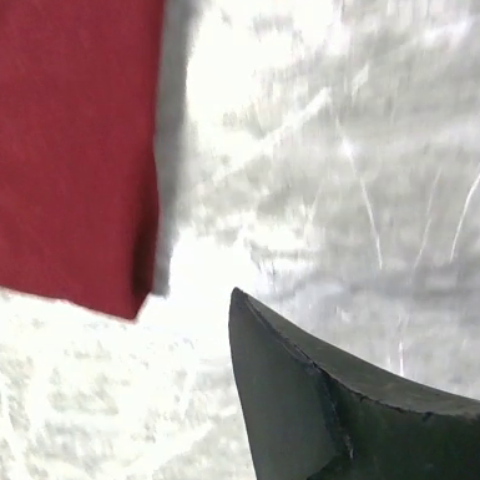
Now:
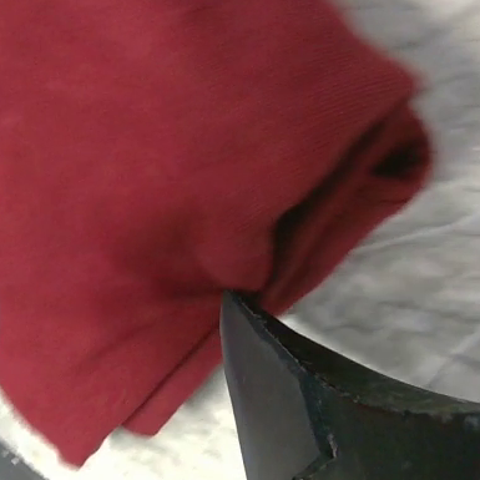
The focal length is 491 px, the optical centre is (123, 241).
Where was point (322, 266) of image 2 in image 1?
[152, 223]
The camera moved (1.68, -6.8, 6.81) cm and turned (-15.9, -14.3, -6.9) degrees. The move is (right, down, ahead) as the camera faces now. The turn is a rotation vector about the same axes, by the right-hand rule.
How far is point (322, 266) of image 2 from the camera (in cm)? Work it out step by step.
Same point in image 1: (152, 223)
Lens distortion: small
With the camera's turn undone = (152, 223) rotated by (15.9, 14.3, 6.9) degrees = (296, 89)
Disparity in y = 89 − 266 = -177 px
Pixels from centre = 89 − 241 = -152 px
Depth = (focal length × move down − pixels from centre × move ahead) ÷ disparity = (491 × (-6.8) − (-152) × 6.81) ÷ (-177) = (-3338.8 − (-1035.12)) ÷ (-177) = -2303.68 ÷ (-177) = 13.0 cm
